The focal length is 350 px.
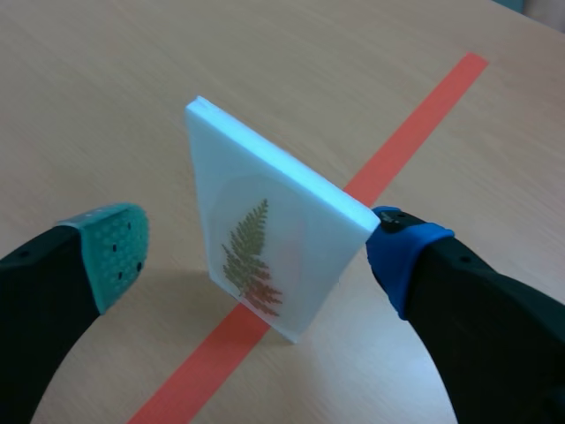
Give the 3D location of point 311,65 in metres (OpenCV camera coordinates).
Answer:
(0.019, -0.120, 0.285)

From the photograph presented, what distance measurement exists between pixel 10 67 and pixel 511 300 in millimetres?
339

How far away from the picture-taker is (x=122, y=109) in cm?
24.4

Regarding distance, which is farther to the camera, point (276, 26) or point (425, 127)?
point (276, 26)

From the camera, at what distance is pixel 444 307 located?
89mm

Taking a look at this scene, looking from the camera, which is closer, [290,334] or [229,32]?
[290,334]

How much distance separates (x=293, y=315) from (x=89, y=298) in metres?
0.084

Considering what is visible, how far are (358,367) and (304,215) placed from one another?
114 millimetres

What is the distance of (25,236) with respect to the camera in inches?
7.53

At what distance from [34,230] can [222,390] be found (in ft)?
0.454

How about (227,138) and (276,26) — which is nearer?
(227,138)

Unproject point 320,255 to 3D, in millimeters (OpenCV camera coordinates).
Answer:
(10, 14, 105)

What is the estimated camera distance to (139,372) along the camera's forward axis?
0.163 m

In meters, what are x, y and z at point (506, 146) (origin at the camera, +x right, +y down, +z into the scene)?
(0.165, -0.048, 0.258)

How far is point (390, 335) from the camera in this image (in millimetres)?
181

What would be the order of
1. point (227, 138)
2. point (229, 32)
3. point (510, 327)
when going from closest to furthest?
point (510, 327) < point (227, 138) < point (229, 32)

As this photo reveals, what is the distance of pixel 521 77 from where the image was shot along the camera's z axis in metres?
0.302

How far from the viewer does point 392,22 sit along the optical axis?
32.8 cm

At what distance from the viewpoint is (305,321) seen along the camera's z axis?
15.1 cm

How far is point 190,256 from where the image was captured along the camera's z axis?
0.194 m

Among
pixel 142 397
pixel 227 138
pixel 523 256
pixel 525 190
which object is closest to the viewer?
pixel 227 138

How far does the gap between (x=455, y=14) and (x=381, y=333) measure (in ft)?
1.085

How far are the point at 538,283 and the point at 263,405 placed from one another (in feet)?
0.570
